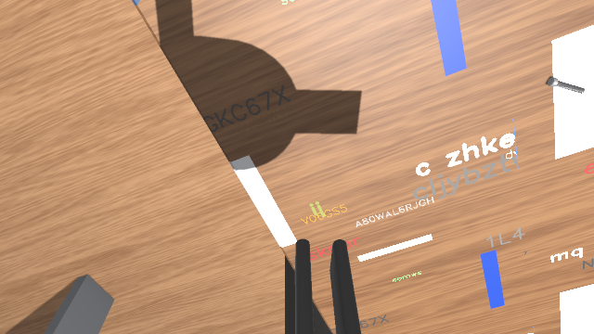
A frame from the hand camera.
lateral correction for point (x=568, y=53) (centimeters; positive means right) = 13.2
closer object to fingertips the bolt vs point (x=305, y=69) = point (x=305, y=69)
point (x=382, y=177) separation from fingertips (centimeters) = 12.0
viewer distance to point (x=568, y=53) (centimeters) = 18.6
